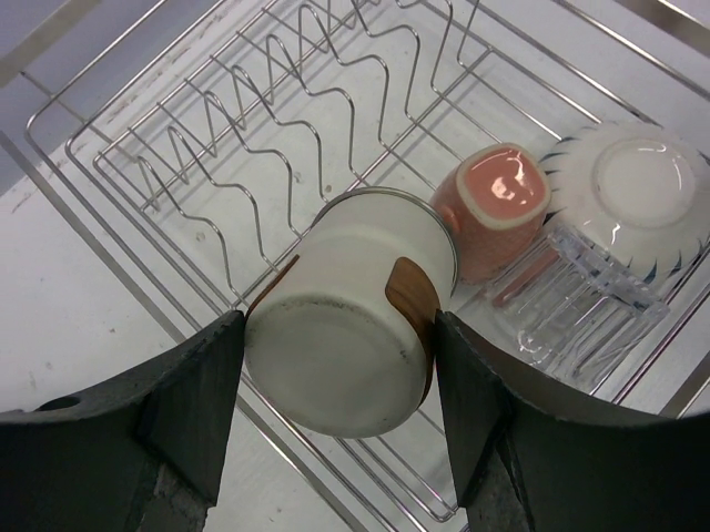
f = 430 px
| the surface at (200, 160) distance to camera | 14.0 inches. |
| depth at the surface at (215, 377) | 4.5 inches. |
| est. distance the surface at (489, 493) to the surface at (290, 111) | 13.1 inches. |
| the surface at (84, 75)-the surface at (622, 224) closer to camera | The surface at (622, 224). |
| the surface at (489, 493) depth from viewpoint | 3.7 inches. |
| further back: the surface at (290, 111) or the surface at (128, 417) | The surface at (290, 111). |
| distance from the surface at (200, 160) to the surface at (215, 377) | 11.2 inches. |
